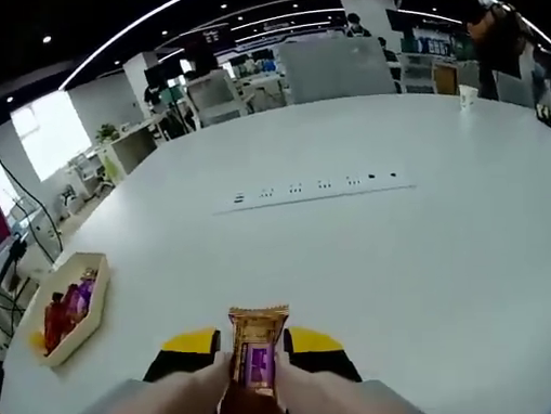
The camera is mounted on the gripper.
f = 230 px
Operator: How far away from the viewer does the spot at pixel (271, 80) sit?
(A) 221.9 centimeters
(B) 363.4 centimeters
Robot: A
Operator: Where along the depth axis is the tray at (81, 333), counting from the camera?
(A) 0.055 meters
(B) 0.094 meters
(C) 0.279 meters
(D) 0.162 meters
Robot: D
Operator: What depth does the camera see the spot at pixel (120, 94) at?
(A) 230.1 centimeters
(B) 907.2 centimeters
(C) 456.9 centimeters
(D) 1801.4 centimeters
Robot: C
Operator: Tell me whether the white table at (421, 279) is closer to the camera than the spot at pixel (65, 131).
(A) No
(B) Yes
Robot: B
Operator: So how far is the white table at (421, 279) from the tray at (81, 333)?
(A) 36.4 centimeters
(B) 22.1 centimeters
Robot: A
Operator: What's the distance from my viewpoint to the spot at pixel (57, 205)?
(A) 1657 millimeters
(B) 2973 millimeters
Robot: B
